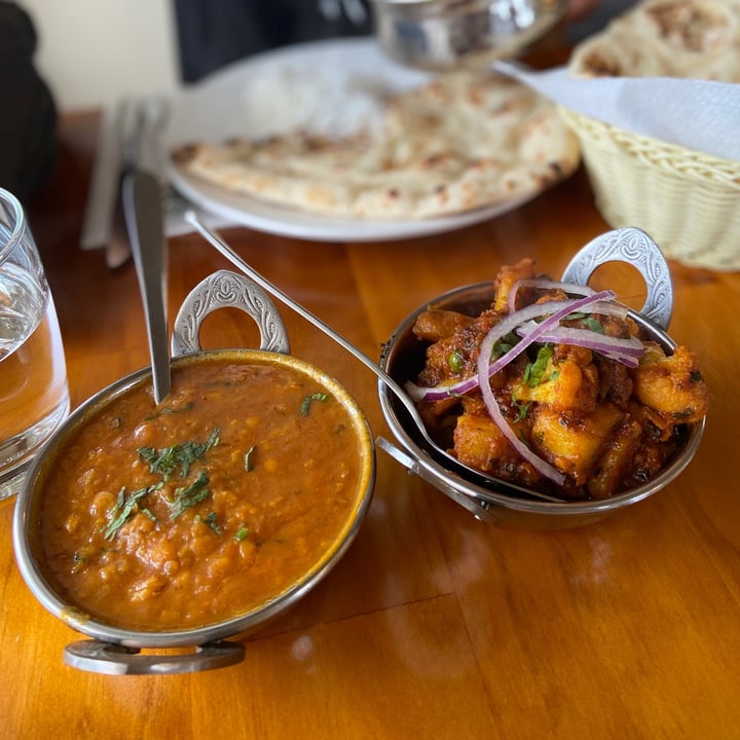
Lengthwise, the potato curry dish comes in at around 116 millimetres.
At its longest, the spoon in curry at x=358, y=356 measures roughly 192 millimetres.
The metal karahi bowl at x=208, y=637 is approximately 144 millimetres in width.
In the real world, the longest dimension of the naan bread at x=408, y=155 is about 223 millimetres.
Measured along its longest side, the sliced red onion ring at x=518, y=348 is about 89 millimetres.
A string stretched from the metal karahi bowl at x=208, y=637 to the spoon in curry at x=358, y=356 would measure 132 millimetres.
